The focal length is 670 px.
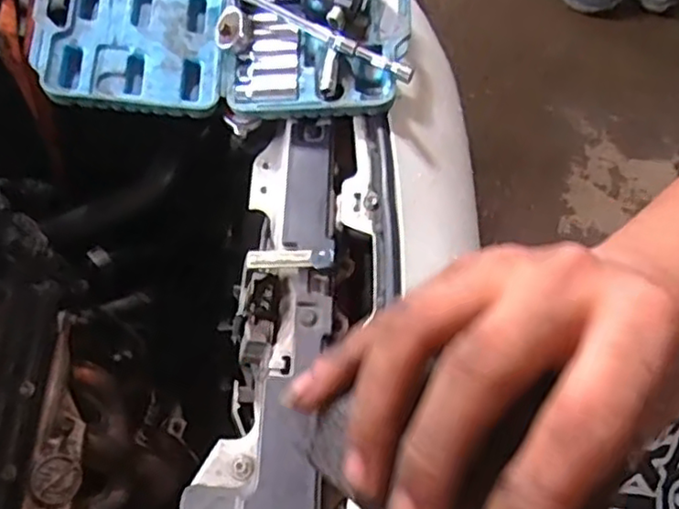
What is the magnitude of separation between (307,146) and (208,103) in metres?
0.110

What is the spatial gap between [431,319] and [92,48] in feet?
2.070

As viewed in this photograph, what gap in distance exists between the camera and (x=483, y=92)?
1.710 meters

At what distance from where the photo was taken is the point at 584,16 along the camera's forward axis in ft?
5.858

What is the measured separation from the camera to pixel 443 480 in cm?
17.2

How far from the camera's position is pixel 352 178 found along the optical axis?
0.677 m

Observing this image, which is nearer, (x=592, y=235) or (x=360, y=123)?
(x=360, y=123)

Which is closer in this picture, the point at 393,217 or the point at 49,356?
the point at 393,217

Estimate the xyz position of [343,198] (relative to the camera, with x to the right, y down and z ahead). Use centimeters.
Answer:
(0.5, -5.6, 67.2)

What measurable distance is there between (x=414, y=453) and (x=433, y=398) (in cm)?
1.5

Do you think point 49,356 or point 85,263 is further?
point 85,263

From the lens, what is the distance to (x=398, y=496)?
0.178 m

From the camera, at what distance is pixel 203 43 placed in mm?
721

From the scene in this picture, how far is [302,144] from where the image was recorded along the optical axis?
71.4 centimetres

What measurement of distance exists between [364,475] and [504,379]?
49mm

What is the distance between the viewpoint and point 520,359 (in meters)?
0.171

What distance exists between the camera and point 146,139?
863 mm

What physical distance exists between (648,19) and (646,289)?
6.341ft

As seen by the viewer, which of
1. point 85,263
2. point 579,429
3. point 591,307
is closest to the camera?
point 579,429

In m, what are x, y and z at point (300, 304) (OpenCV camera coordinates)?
(-0.036, 0.047, 0.628)

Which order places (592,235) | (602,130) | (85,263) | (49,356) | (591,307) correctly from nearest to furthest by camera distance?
(591,307), (49,356), (85,263), (592,235), (602,130)

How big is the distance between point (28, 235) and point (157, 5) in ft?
0.925

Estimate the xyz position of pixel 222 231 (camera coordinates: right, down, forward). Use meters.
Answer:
(-0.161, -0.032, 0.928)
